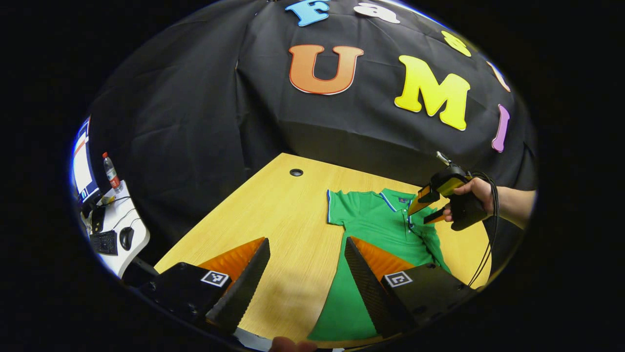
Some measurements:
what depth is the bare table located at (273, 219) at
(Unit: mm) 375mm
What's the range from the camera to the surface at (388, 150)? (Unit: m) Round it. 0.56m
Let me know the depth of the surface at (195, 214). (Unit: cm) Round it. 59cm
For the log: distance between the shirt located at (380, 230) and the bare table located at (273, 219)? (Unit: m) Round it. 0.28m
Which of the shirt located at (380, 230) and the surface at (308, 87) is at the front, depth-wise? The shirt located at (380, 230)
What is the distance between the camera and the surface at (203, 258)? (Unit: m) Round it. 0.23m
